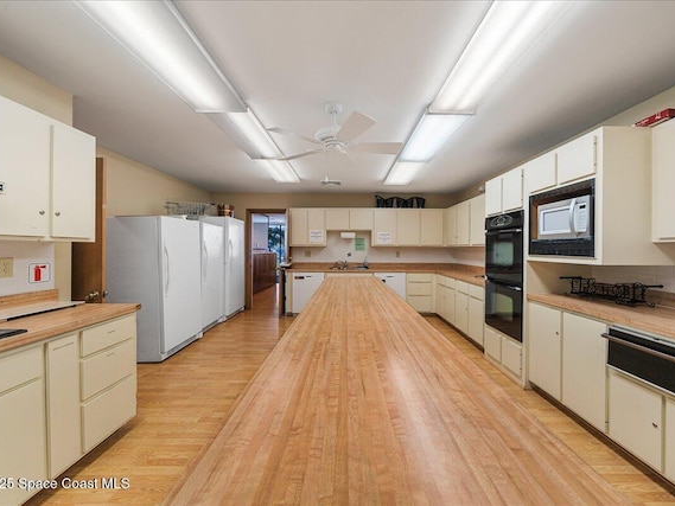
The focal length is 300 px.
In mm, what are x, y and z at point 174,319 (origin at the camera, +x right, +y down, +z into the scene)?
(-2082, 857, 3969)

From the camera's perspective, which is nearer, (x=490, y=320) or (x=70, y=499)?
(x=70, y=499)

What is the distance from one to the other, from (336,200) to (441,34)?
5098 millimetres

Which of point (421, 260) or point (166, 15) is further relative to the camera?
point (421, 260)

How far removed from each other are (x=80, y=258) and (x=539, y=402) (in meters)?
4.35

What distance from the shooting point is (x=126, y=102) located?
2670 millimetres

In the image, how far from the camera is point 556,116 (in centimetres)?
272

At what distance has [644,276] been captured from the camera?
7.83 feet

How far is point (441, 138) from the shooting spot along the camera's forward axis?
311 cm

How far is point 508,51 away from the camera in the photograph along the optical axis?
1.73 metres

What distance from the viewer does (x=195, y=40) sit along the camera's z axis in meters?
1.79

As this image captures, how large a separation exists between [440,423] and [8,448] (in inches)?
82.2

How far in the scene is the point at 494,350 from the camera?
351cm

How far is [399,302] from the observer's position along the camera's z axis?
225 centimetres

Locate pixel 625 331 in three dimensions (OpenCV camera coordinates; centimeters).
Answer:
(184, 50, 185)

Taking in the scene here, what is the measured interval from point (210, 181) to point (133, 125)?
2.62m

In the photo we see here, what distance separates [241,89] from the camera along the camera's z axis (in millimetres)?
2401

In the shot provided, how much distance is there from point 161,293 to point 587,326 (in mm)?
4279

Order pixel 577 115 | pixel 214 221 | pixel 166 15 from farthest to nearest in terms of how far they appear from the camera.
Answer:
pixel 214 221 → pixel 577 115 → pixel 166 15

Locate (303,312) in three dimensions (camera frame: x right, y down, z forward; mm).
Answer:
(-212, 374, 1906)

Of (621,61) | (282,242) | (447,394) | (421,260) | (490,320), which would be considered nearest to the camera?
(447,394)

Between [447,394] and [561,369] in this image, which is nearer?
[447,394]

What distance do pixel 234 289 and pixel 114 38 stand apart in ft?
15.5
